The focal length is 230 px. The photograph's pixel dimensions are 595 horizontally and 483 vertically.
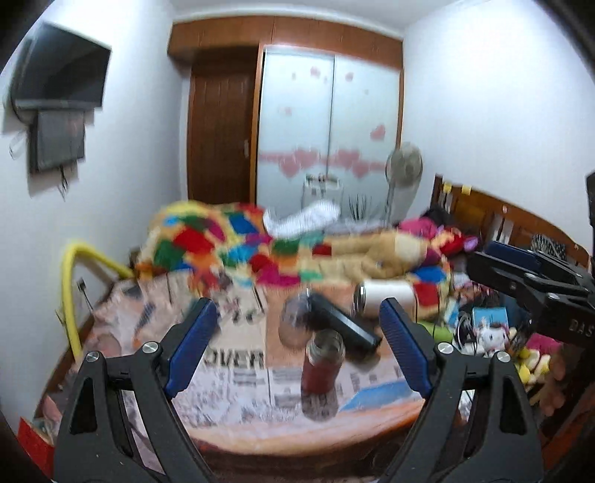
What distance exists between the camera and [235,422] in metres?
0.270

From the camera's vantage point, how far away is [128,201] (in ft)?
4.805

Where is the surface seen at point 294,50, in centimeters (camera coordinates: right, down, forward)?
(-4.0, -188.3, 169.9)

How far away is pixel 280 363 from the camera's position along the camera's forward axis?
391 millimetres

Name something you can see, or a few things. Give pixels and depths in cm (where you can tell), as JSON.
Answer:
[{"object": "patchwork quilt", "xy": [231, 249], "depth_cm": 97.8}, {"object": "red steel cup", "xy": [322, 362], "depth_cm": 28.6}, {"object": "newspaper-print table", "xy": [238, 405], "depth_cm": 30.1}, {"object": "yellow rail", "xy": [67, 289]}, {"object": "fan", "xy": [404, 167], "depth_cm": 177.2}]

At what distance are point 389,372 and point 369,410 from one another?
98 millimetres

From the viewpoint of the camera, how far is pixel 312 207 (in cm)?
129.3

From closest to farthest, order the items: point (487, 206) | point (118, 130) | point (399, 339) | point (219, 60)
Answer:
point (399, 339) < point (487, 206) < point (118, 130) < point (219, 60)

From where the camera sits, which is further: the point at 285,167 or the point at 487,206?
the point at 285,167

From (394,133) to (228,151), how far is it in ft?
6.492

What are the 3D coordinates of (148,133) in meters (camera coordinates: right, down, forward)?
(-1.413, -0.996, 1.648)

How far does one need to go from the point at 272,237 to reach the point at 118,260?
126.6cm

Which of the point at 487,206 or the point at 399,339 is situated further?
the point at 487,206

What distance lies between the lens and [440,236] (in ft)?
3.711

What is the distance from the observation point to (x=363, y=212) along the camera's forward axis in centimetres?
241.4

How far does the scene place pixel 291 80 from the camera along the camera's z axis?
6.119ft

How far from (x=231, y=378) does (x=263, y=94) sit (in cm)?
228.9

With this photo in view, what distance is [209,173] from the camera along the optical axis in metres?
2.695
